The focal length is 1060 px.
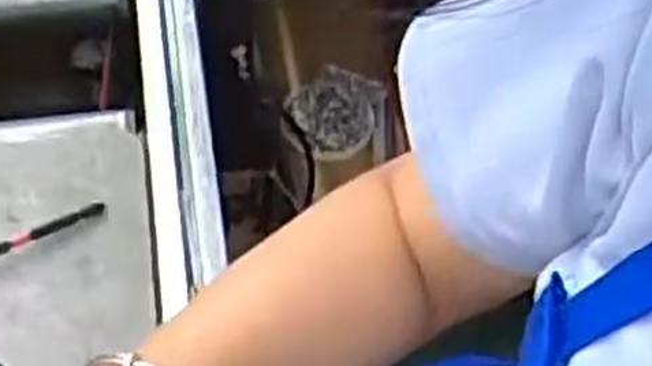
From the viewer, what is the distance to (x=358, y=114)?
1.13 m

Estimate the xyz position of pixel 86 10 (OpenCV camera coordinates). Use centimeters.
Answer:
(-17.7, -12.8, 76.5)

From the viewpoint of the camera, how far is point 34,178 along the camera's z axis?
0.62 m

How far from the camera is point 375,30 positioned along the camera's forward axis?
1.08 metres

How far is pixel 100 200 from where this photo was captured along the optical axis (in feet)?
2.03

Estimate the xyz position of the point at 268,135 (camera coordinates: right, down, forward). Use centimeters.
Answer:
(-5.0, -4.1, 91.7)

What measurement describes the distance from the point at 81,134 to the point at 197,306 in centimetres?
28.6

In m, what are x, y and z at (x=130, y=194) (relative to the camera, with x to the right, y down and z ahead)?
(-0.116, 0.007, 0.620)

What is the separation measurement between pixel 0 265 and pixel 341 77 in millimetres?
598

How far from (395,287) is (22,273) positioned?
0.26 metres

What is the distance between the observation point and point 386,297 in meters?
0.42

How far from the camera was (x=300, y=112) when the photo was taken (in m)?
1.12

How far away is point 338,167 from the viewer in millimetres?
1088

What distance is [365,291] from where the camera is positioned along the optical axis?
41.6 cm

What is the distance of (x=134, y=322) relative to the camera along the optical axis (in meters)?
0.57
